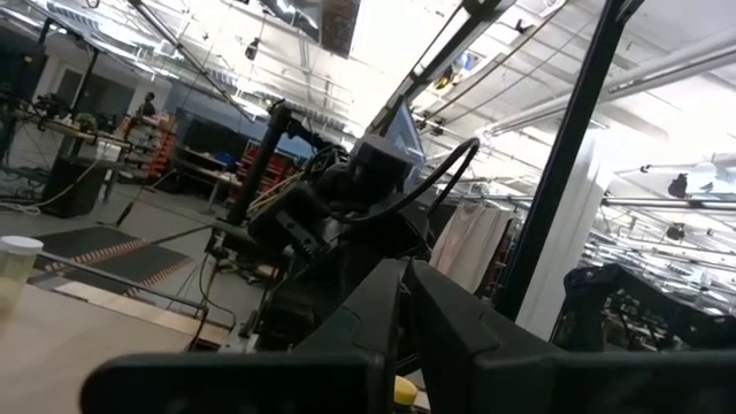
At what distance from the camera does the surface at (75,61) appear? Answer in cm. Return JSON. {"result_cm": 404.5}
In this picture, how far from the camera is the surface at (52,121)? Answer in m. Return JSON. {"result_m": 3.436}
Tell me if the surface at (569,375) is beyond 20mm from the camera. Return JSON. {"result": true}
